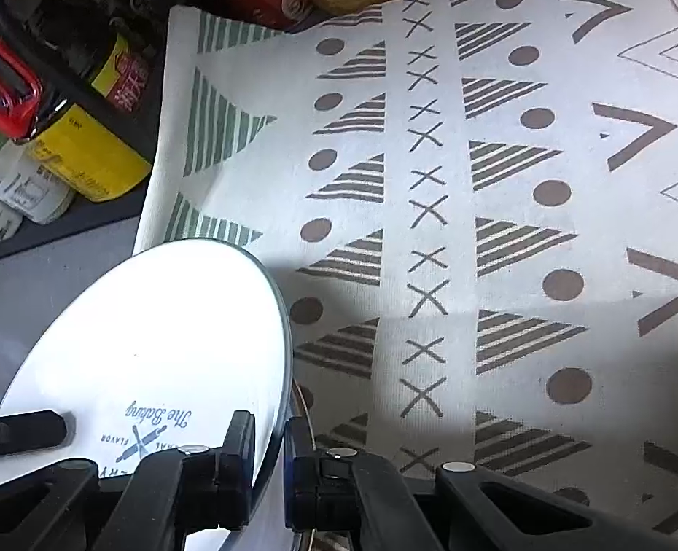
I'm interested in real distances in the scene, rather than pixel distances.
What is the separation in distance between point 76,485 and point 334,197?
22.9 cm

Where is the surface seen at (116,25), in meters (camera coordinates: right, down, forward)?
(-0.140, -0.166, 0.307)

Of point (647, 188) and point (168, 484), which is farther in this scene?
point (647, 188)

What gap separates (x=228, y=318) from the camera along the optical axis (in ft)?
0.584

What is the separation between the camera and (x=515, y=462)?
0.196 meters

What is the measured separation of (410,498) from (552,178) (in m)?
0.200

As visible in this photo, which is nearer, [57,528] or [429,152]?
[57,528]

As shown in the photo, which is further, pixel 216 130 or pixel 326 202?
pixel 216 130

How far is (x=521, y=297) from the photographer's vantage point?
22.3 centimetres

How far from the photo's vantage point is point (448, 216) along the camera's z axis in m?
0.256

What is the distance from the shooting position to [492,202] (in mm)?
249

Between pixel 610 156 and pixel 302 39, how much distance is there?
222 millimetres

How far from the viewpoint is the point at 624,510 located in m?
0.170

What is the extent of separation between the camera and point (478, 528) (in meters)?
0.070

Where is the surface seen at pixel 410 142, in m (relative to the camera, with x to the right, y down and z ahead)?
(0.039, -0.070, 0.282)

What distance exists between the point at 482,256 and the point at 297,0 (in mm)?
247

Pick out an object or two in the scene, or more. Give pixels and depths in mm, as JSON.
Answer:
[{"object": "white plate", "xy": [168, 355], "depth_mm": 192}]

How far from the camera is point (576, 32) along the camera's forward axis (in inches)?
10.32
